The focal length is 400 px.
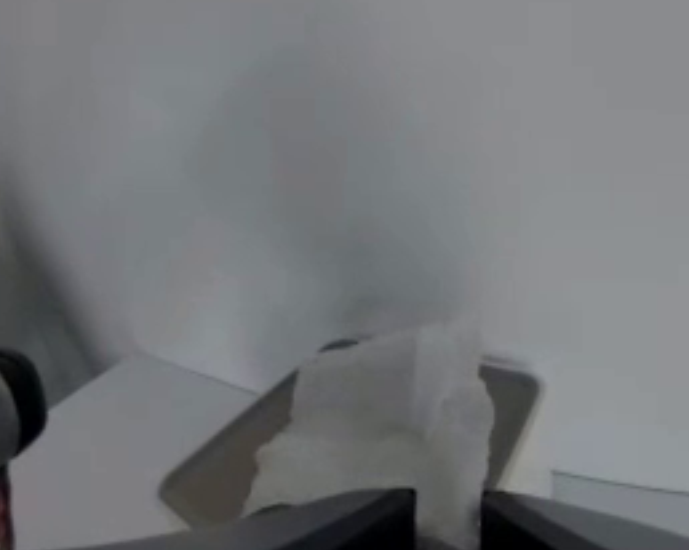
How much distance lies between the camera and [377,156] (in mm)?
192

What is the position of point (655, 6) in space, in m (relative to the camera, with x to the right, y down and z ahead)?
(0.102, -0.098, 0.099)

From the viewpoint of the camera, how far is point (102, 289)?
49.3 cm

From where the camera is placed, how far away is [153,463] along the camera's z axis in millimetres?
327

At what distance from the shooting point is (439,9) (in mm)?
146

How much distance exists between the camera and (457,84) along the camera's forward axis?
154 millimetres

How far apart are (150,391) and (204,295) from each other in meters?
0.145

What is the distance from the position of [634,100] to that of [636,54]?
17 millimetres

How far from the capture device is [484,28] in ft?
0.454

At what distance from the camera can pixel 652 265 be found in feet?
0.438

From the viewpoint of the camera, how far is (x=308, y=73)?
195 millimetres

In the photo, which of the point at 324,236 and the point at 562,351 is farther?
the point at 324,236

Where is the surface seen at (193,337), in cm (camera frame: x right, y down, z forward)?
(-14.5, 5.8, 38.6)

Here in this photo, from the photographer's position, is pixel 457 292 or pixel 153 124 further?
pixel 153 124

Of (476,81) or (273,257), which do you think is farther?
(273,257)

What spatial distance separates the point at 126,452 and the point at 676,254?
42.7 cm

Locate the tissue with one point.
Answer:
(377, 407)

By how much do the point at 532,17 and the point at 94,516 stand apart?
1.419ft
